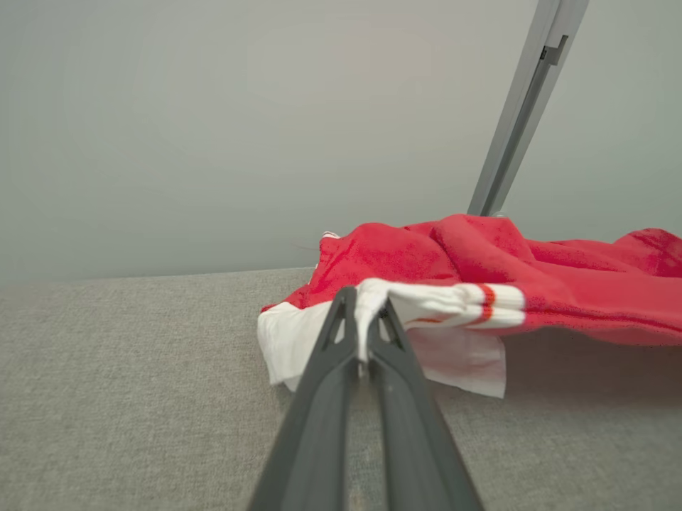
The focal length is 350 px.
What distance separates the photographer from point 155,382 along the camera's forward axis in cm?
17.9

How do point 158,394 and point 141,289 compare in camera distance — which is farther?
point 141,289

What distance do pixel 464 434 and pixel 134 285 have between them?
0.223 metres

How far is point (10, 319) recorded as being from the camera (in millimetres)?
208

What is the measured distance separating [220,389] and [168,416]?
25mm

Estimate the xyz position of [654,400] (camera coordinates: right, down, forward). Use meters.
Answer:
(0.186, 0.086, 0.181)

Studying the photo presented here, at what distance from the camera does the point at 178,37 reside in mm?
321

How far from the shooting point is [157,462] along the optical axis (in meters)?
0.148

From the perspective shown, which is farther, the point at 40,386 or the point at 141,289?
the point at 141,289

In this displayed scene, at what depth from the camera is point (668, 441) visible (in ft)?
0.527

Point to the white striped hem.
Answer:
(441, 302)

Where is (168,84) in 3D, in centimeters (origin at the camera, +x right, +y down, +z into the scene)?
(-16.3, -16.3, 34.5)

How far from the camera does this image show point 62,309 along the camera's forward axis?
8.57 inches

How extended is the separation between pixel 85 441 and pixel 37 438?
22 mm

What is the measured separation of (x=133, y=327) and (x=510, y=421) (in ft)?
0.711

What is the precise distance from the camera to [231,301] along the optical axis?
230 millimetres

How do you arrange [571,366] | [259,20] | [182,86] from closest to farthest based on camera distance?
[571,366] → [259,20] → [182,86]

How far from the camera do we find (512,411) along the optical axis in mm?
172
